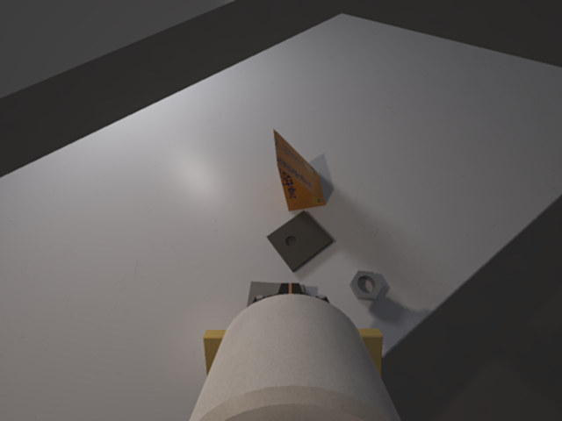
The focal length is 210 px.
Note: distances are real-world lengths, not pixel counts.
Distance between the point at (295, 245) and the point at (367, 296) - 11.4 cm
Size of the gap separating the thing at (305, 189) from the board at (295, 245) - 0.7 cm
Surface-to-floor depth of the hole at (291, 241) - 0.5 cm
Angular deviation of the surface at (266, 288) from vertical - 90 deg
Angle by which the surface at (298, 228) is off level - 0 deg
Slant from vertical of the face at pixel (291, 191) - 0 deg
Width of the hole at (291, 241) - 1.7 cm
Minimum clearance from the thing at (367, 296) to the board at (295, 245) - 5.4 cm
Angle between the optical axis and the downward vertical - 33 deg
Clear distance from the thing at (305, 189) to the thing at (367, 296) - 11.8 cm
